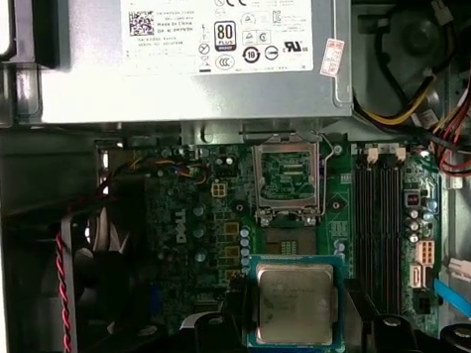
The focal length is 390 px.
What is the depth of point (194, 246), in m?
0.309
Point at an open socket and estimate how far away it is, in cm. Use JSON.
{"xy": [287, 241], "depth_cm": 30.6}
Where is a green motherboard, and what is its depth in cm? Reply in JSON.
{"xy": [197, 239], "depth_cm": 30.9}
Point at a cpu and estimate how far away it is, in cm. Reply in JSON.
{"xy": [296, 302], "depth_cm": 15.5}
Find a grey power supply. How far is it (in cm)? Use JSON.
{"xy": [187, 21], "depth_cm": 16.0}
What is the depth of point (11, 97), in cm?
15.7
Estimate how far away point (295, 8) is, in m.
0.160
